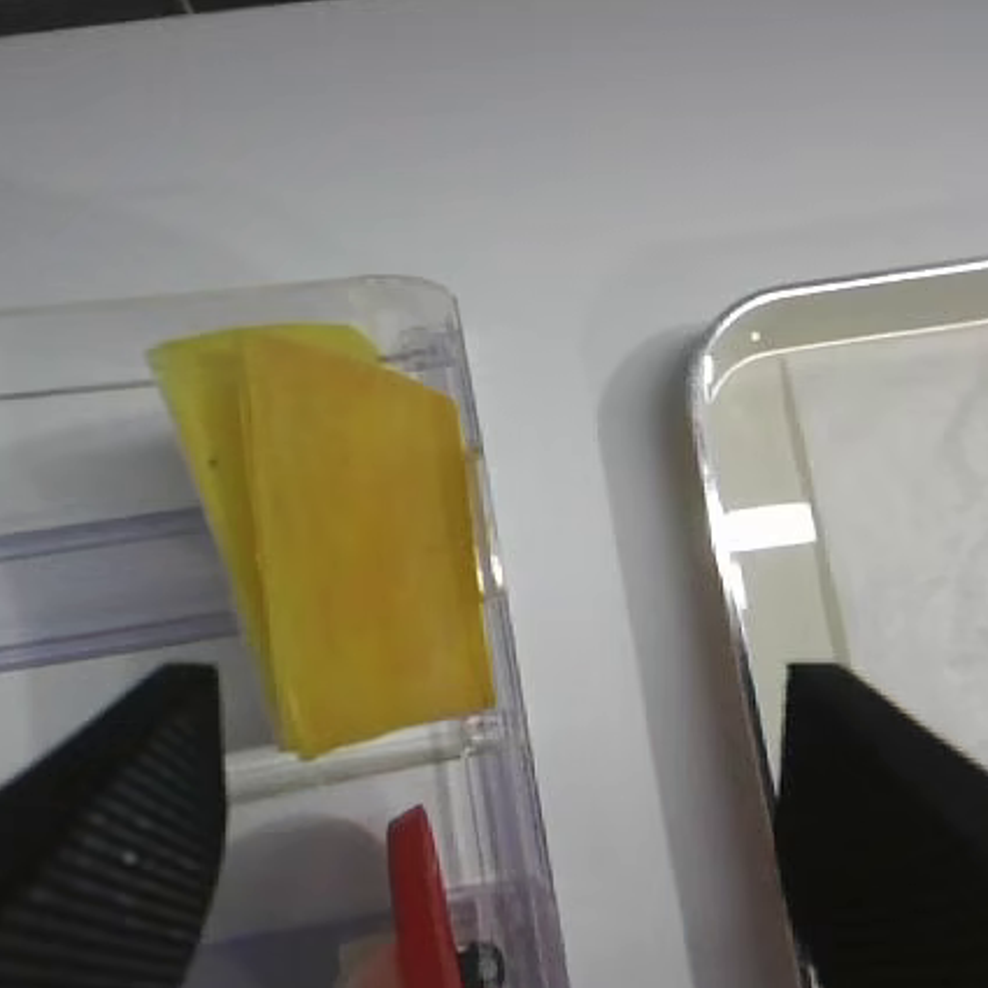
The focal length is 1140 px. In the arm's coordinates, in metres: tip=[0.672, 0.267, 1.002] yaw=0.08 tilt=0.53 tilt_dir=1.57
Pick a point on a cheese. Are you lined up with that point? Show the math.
Cheese: pixel (361, 549)
Going straight down, the gripper lands at: (469, 698)
Gap right in the image ~ -0.024 m
Gap up in the image ~ 0.033 m
Image right, in the arm's axes = (cos(yaw), sin(yaw)) = (cos(0.08), sin(0.08)) = (0.997, 0.080)
Image up, in the arm's axes = (-sin(yaw), cos(yaw)) = (-0.080, 0.997)
Move = gap right * image right + gap up * image up = -0.024 * (0.997, 0.080) + 0.033 * (-0.080, 0.997) = (-0.027, 0.031) m
Target = tip + move = (0.672, 0.267) + (-0.027, 0.031) = (0.645, 0.298) m
Distance to move = sqrt((-0.027)**2 + 0.031**2) = 0.041 m
Lined up (within 0.02 m)? 0.041 >= 0.02, so no
